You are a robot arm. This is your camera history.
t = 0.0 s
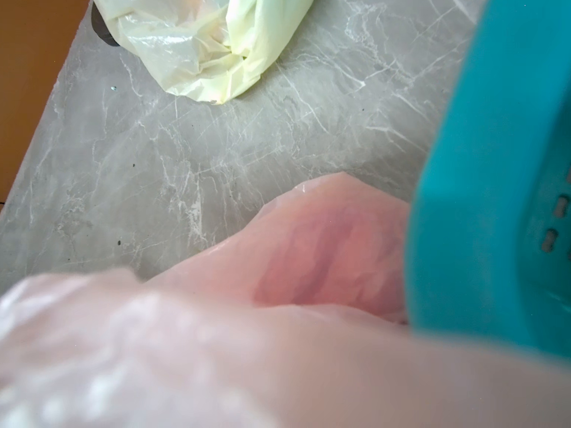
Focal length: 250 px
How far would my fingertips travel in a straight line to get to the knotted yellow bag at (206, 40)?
roughly 186 mm
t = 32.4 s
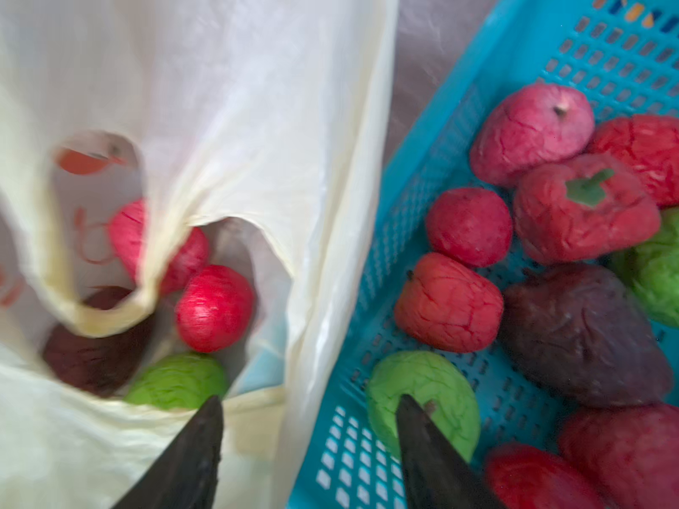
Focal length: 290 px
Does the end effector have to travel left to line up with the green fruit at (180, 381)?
yep
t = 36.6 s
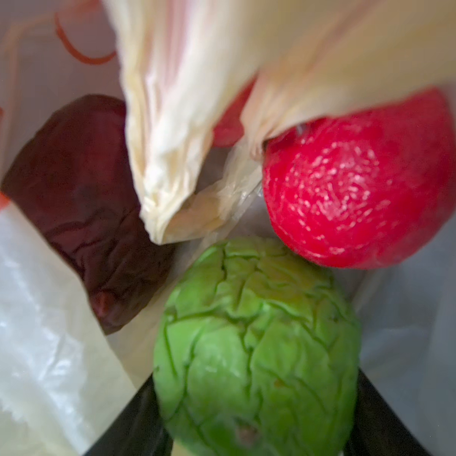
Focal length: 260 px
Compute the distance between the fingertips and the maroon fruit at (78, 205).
roughly 85 mm
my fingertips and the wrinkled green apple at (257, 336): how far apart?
roughly 42 mm
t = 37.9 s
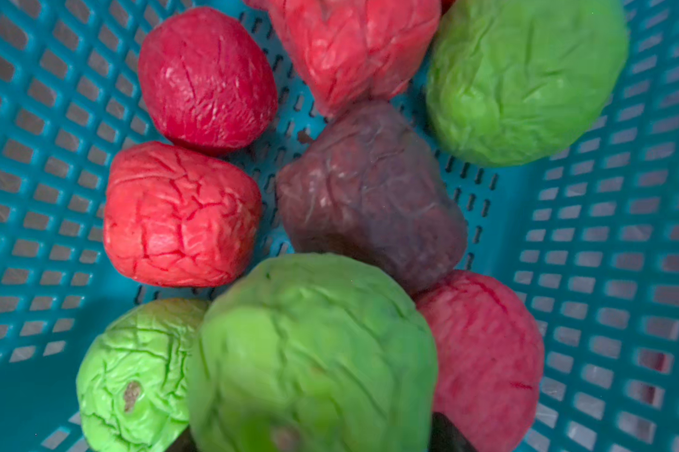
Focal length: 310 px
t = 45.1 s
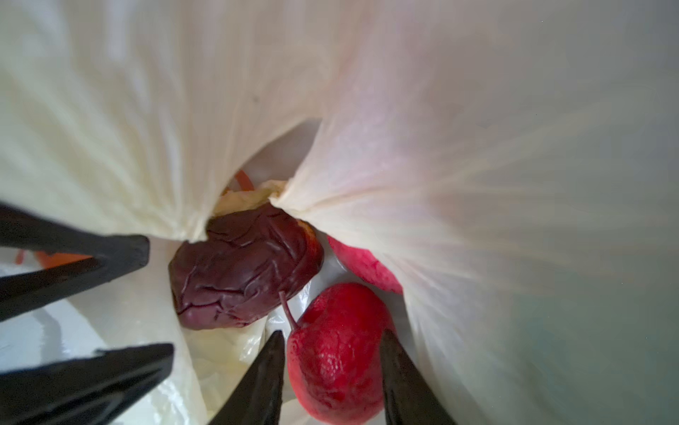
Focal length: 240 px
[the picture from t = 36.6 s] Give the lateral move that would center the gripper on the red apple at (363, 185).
25 mm to the right
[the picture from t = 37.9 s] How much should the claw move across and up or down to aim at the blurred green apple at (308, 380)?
3 mm to the left / 36 mm up
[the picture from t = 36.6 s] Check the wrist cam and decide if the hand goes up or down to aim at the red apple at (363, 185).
up
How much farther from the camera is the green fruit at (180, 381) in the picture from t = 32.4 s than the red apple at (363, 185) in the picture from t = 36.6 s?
115 mm
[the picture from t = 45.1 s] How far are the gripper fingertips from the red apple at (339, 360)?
roughly 23 mm
